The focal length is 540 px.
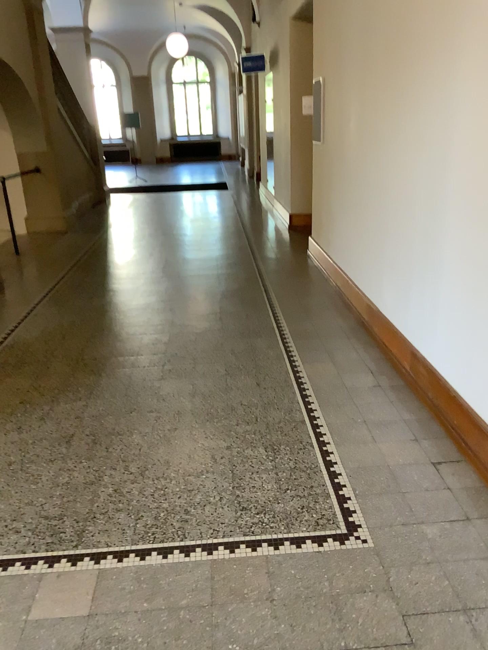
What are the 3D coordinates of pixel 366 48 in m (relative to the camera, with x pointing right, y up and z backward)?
(0.84, 1.85, -3.70)

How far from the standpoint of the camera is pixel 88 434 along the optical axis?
282 centimetres

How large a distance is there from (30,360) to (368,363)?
7.55 ft

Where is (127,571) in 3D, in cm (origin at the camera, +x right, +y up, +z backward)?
(-41, -90, -193)

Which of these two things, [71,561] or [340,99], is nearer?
[71,561]

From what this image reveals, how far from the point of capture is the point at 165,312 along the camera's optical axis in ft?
15.1

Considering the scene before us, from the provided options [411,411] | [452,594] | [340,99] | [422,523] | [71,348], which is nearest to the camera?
[452,594]

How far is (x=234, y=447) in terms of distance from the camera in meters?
2.66

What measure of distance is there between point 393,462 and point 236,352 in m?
1.54

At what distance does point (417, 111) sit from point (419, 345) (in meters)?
1.28

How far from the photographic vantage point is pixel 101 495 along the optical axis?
7.66 feet

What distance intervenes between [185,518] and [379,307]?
225 cm

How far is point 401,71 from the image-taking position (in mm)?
3066

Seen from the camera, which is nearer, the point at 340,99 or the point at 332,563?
the point at 332,563

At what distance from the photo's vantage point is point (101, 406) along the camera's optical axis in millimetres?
3098

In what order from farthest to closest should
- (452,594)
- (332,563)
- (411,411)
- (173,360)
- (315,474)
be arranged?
1. (173,360)
2. (411,411)
3. (315,474)
4. (332,563)
5. (452,594)

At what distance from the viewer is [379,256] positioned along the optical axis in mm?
3738

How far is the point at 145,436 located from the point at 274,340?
143 cm

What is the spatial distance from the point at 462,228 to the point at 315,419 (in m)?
1.20

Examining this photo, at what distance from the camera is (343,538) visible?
2.03 m

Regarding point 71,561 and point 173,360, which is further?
point 173,360

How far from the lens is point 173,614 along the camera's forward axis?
1.75m

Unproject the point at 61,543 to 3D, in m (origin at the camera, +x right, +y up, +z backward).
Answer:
(-0.70, -0.86, -2.07)
